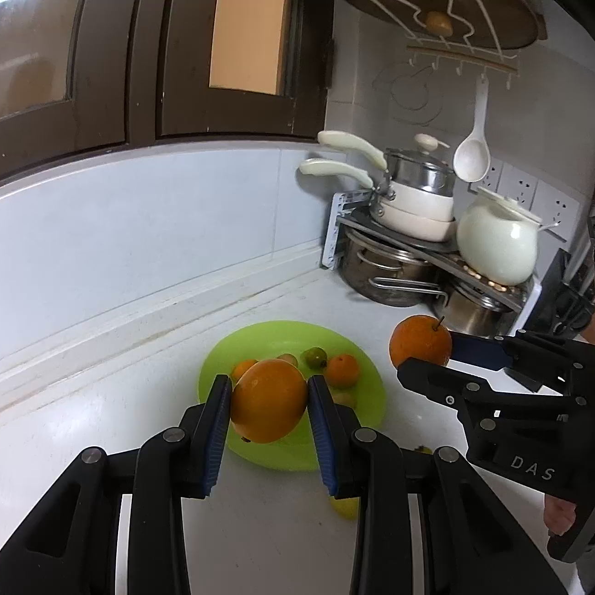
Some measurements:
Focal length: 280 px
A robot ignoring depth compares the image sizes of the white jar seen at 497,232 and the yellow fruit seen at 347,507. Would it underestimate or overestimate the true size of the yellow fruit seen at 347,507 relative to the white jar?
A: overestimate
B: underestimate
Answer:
A: overestimate
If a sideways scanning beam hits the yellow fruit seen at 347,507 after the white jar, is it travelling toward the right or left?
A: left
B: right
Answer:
A: left
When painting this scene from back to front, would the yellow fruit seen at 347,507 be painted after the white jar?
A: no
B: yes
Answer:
B: yes
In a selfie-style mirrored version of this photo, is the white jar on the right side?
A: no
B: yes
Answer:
A: no
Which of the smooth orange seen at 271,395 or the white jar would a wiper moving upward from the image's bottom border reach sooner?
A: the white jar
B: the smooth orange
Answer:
B: the smooth orange
